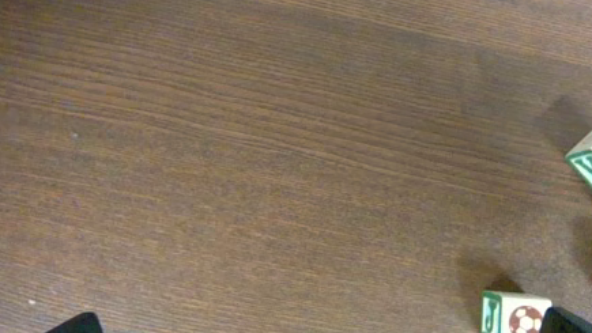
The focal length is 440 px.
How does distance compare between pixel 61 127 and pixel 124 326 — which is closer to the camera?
pixel 124 326

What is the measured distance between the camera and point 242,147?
0.299 metres

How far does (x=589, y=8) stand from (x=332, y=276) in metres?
0.271

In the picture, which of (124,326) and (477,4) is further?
(477,4)

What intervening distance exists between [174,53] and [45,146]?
0.342 ft

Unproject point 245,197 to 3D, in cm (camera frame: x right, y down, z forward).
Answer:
(-3.2, 2.1, 29.3)

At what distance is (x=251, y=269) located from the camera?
0.935 feet

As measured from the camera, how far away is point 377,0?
31.6 centimetres

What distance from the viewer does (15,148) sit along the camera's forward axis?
0.301 m

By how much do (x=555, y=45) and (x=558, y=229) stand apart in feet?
0.435

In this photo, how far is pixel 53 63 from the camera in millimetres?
311

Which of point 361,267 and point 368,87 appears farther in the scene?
point 368,87

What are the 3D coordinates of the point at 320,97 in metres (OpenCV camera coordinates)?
(0.017, -0.047, 0.304)

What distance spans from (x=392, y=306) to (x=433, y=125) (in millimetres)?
125

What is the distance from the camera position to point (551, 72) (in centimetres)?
30.5

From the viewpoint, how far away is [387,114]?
30.2 cm

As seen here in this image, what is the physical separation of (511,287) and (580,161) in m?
0.097

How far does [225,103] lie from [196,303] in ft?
0.434

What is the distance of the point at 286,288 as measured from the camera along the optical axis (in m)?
0.283

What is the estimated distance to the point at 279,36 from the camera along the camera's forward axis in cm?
31.2

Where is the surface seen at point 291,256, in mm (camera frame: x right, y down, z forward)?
(-2, 58, 286)
